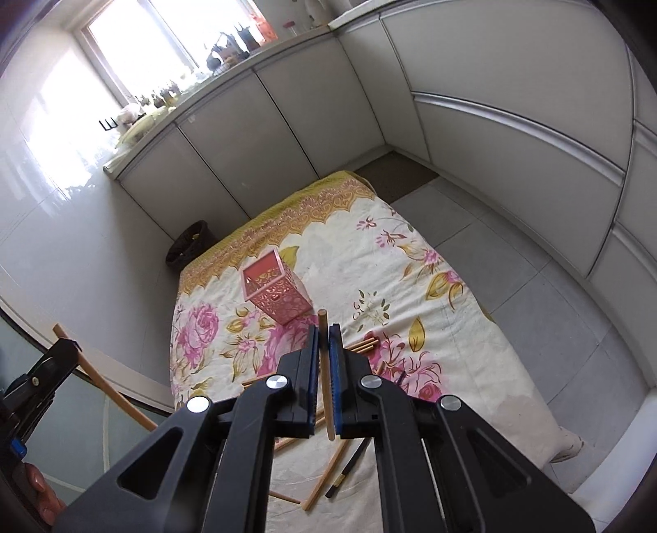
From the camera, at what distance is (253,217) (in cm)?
123.9

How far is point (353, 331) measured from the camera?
0.376m

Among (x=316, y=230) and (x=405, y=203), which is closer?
(x=316, y=230)

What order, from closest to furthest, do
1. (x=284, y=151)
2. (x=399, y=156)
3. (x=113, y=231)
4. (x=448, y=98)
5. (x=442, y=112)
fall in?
(x=448, y=98) → (x=442, y=112) → (x=113, y=231) → (x=284, y=151) → (x=399, y=156)

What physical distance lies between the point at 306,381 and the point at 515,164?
0.709 metres

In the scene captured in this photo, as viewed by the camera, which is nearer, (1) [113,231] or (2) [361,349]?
(2) [361,349]

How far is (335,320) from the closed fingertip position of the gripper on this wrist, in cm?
27.8

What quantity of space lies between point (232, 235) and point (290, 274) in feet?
1.269

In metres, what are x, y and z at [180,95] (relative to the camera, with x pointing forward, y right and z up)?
(1.119, -0.907, 1.115)

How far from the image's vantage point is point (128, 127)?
1059mm

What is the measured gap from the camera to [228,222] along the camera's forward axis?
3.974ft

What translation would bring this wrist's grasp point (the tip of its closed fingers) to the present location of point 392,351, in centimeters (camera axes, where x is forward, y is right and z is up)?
(19.8, 9.2, -7.3)

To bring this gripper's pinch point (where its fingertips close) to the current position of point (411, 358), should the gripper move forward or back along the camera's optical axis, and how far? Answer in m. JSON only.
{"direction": "forward", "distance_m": 0.178}

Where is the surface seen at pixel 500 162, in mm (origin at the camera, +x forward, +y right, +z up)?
(527, 488, 300)

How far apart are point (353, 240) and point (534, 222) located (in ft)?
1.749

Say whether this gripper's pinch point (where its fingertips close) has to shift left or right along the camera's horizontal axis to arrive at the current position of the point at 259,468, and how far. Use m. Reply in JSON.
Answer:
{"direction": "left", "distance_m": 0.017}

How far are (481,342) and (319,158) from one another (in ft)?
3.658

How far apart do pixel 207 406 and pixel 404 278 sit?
0.364 meters

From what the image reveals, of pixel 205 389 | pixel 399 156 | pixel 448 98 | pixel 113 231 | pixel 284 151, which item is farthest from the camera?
pixel 399 156

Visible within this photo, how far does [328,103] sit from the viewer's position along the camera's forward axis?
97.4cm

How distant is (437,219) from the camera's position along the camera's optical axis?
0.843 m

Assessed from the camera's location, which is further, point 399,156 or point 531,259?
point 399,156

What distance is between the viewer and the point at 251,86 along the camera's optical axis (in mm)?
828

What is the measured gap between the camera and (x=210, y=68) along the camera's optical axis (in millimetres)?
1074

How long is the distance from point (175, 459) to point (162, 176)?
4.065 ft

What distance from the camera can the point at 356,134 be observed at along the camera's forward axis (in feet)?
3.670

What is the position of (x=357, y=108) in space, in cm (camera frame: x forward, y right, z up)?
(102.6, 16.2, 78.1)
